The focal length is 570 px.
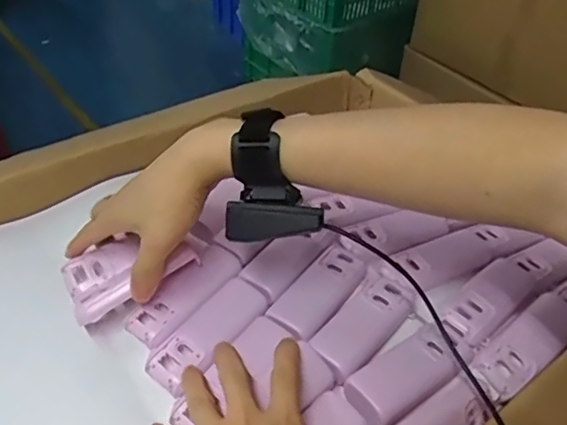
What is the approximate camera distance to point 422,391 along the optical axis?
415mm

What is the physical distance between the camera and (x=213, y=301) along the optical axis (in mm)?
460

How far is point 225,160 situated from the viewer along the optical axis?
39.3 centimetres

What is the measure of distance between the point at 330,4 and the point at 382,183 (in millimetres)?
1312

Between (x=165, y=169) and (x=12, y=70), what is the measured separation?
6.597ft

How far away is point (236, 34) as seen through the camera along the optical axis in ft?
7.14

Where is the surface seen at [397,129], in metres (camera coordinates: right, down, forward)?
(0.070, -0.051, 0.347)

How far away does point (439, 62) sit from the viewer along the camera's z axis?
156.3 cm

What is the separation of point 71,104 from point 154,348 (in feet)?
5.37

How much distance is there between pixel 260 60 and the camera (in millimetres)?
1875

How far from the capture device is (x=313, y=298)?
1.508ft

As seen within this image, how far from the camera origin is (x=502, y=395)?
43.3cm

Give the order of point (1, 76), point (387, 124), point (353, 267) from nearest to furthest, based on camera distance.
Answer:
point (387, 124)
point (353, 267)
point (1, 76)

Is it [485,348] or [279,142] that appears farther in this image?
[485,348]

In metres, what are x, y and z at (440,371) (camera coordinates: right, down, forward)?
(0.117, 0.119, 0.426)

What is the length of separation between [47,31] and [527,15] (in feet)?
5.56

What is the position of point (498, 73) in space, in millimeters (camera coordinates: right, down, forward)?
(576, -372, 1529)

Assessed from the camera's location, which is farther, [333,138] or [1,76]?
[1,76]

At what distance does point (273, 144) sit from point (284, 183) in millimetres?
31

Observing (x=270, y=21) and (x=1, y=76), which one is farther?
(x=1, y=76)

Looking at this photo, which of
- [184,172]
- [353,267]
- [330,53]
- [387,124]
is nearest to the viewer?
[387,124]

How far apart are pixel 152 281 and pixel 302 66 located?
136.7 centimetres

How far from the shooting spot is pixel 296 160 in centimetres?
38.2
